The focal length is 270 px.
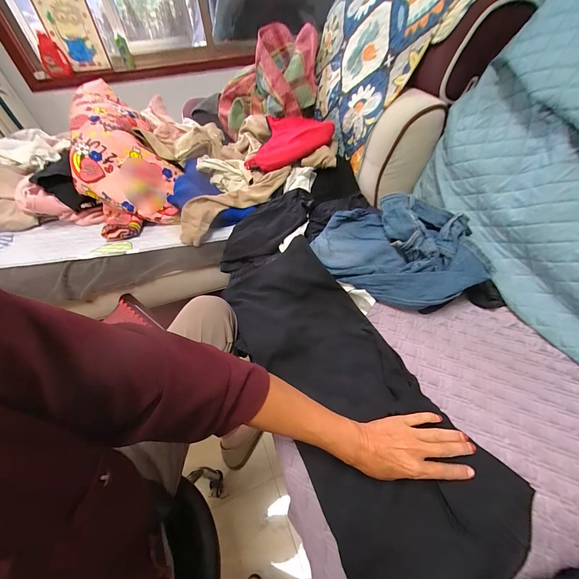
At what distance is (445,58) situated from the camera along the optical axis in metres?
0.641

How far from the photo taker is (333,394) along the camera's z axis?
0.504 metres

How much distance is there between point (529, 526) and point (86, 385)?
0.539 m

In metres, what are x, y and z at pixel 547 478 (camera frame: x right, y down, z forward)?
(0.379, 0.277, 0.396)

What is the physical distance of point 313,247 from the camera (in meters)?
0.662

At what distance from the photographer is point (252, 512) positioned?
0.719 m

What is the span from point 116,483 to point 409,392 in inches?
16.61

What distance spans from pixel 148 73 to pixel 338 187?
85.35 inches

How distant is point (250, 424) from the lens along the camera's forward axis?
0.354m

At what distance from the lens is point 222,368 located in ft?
1.043

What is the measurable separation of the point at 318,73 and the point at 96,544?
4.619 feet

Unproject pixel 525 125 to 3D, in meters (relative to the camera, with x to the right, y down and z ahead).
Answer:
(0.504, -0.350, 0.575)

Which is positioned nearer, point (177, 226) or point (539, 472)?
point (539, 472)

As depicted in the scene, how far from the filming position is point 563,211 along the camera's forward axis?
1.672 feet

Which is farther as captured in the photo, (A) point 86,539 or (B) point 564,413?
(B) point 564,413

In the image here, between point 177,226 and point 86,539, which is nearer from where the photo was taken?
point 86,539

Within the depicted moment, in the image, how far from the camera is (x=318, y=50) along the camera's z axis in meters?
1.054

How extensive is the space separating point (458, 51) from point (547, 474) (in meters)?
0.832

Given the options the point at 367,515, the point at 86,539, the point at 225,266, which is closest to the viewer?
the point at 86,539

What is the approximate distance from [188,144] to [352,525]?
1189 millimetres

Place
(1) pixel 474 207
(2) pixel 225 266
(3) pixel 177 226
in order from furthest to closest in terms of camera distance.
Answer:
(3) pixel 177 226 > (2) pixel 225 266 > (1) pixel 474 207

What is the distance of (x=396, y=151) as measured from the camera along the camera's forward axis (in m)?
0.739

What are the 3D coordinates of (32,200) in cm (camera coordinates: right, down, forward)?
(-82.1, -28.5, 86.1)
